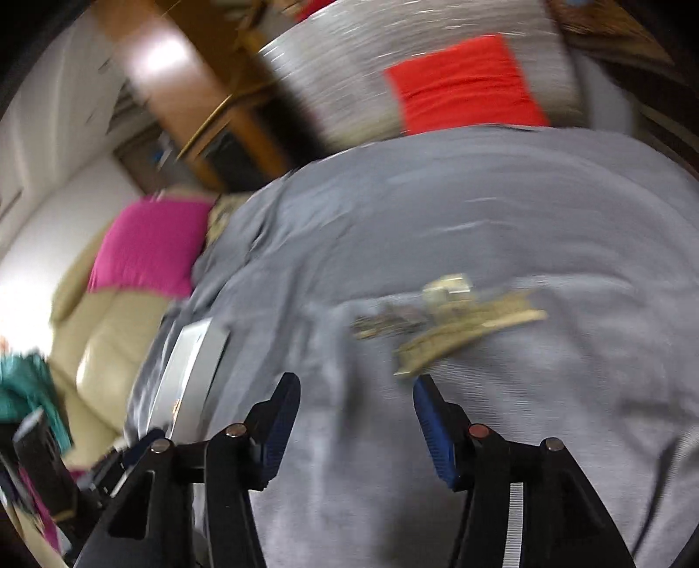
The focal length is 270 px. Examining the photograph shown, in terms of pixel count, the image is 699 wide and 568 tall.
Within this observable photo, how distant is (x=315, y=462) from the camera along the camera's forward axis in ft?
0.684

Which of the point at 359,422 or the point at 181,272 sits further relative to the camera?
the point at 181,272

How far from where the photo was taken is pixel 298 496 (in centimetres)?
19.3

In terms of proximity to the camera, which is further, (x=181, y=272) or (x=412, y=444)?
(x=181, y=272)

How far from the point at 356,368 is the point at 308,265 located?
9.57 inches

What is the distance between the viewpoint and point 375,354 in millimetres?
257

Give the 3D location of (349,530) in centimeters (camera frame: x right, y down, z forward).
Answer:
(-0.4, 17.0, 15.3)

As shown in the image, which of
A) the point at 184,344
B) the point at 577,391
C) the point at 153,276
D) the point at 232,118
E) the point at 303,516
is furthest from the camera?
the point at 232,118

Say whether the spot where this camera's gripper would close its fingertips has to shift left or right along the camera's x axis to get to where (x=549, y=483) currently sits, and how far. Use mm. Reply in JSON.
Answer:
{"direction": "right", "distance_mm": 55}

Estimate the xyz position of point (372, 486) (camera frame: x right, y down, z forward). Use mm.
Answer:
(14, 136, 172)

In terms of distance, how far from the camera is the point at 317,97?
0.770 m

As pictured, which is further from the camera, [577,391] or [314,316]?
[314,316]

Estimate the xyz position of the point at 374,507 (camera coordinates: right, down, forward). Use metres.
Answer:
(0.015, 0.148, 0.160)

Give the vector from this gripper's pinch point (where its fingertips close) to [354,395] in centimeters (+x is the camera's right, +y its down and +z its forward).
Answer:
(-0.1, 4.4, 10.8)

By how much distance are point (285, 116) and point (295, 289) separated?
86.7cm

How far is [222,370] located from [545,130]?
79.9 centimetres

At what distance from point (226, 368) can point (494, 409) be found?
1.194ft

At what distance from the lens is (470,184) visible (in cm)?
37.0

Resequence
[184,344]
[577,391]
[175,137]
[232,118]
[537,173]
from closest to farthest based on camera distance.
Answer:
[577,391] < [537,173] < [184,344] < [232,118] < [175,137]

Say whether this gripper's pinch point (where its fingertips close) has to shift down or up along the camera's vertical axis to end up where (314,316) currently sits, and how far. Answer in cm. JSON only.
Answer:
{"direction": "up", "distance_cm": 2.4}

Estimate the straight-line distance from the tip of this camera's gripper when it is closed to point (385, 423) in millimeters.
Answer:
97

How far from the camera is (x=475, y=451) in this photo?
0.217 feet

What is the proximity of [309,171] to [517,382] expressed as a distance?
67.2 centimetres

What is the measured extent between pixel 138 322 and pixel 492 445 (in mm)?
841

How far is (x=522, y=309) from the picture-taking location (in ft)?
0.612

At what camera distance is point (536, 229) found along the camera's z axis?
0.245 meters

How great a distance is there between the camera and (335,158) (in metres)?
0.621
